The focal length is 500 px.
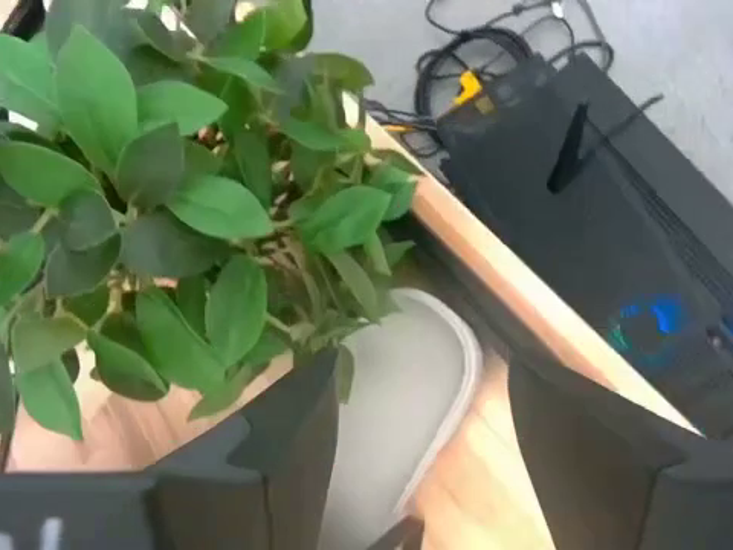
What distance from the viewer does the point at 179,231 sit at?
17.7 centimetres

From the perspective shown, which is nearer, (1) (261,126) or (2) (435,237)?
(1) (261,126)

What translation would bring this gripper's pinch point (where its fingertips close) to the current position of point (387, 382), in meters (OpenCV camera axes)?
(-0.001, 0.046, 0.192)

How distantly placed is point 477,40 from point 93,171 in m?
1.208

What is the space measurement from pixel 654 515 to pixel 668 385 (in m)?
0.570

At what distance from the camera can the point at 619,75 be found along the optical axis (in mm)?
1066

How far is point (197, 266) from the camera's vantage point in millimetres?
182

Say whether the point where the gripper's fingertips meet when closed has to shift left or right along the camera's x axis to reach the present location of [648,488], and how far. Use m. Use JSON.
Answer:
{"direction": "right", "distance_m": 0.021}

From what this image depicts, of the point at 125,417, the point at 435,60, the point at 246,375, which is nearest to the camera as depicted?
the point at 246,375

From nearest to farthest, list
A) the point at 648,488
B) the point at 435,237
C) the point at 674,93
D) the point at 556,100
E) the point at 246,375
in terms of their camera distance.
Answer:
the point at 648,488 < the point at 246,375 < the point at 435,237 < the point at 556,100 < the point at 674,93

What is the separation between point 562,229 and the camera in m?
0.605

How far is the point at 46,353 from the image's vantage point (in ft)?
0.548

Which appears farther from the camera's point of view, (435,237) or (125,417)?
(125,417)

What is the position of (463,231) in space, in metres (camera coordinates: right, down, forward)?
(0.058, -0.026, 0.295)

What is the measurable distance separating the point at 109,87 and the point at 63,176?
3.2 cm

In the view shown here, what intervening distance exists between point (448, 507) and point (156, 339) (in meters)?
0.188

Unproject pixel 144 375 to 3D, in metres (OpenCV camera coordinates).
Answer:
(-0.080, 0.036, 0.181)

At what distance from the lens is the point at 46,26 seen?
0.166 m

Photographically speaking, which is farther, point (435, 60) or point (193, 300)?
point (435, 60)

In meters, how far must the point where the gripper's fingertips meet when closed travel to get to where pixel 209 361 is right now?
0.111

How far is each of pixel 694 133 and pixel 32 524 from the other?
1220mm

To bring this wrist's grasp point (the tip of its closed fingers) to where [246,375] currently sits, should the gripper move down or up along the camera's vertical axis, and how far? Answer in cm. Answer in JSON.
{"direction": "down", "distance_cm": 2.8}

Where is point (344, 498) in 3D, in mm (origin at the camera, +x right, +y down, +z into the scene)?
(-13, 137, 302)

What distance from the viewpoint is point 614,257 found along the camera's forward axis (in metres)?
0.574

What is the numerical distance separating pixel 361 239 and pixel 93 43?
4.97 inches

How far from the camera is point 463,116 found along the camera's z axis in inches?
27.11

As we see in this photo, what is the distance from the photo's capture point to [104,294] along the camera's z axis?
0.175 metres
